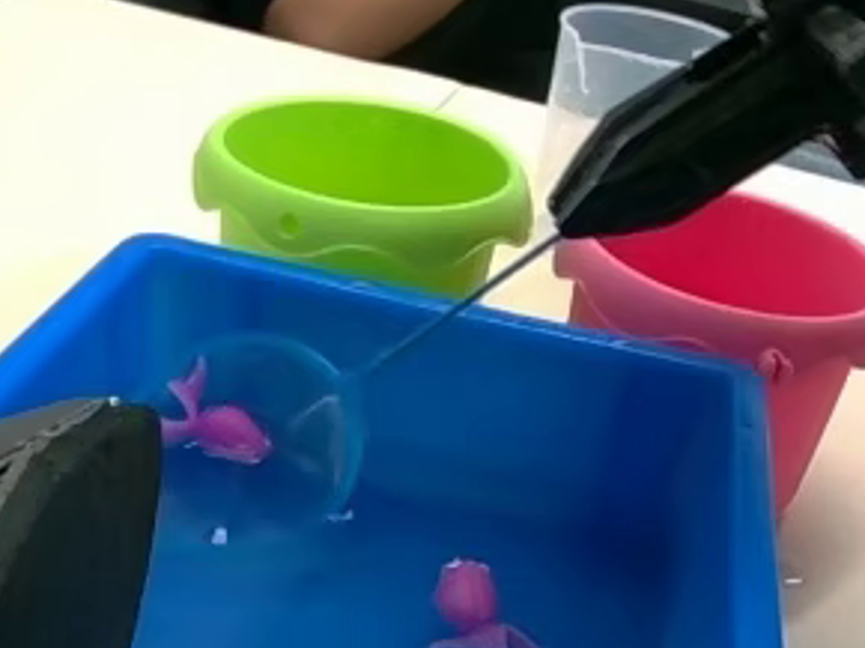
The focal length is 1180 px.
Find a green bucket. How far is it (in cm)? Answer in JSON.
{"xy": [416, 180], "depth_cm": 47.5}
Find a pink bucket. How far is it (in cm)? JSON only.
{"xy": [756, 285], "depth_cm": 45.5}
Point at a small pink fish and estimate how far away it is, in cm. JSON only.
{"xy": [463, 592], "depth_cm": 32.7}
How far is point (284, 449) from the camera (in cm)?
37.2
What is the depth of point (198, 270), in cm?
35.9
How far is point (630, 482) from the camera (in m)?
0.357
